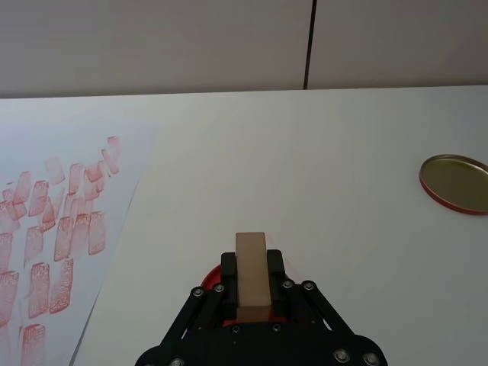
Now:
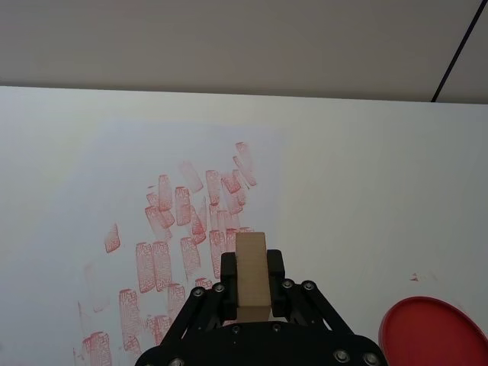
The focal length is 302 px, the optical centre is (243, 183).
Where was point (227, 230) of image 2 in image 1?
[78, 216]
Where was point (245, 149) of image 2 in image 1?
[115, 141]
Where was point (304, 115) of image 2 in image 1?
[179, 108]
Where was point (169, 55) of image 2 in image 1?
[47, 60]
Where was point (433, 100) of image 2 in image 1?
[304, 86]
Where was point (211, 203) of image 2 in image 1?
[69, 193]
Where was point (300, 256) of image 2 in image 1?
[146, 233]
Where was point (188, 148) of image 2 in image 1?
[59, 145]
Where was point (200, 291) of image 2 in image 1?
on the gripper
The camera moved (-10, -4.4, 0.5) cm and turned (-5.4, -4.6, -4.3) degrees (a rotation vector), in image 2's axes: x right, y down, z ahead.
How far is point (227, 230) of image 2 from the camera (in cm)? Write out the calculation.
In image 1: (78, 216)
Lens distortion: small
Without the rotation = (78, 216) rotated by (5.4, 4.6, 4.3) degrees = (108, 176)
Shift in x = 108 - 227 = -119 px
Pixels from centre = 108 - 243 = -135 px
Depth = (focal length * move right - pixels from centre * move ahead) / shift = (302 * (-10) - (-135) * 0.5) / (-119) = (-3020 - (-67.5)) / (-119) = -2952.5 / (-119) = 24.8 cm
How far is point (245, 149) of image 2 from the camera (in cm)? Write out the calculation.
In image 1: (115, 141)
Lens distortion: small
Without the rotation = (115, 141) rotated by (5.4, 4.6, 4.3) degrees = (145, 105)
Shift in x = 145 - 245 = -100 px
Pixels from centre = 145 - 243 = -98 px
Depth = (focal length * move right - pixels from centre * move ahead) / shift = (302 * (-10) - (-98) * 0.5) / (-100) = (-3020 - (-49)) / (-100) = -2971 / (-100) = 29.7 cm
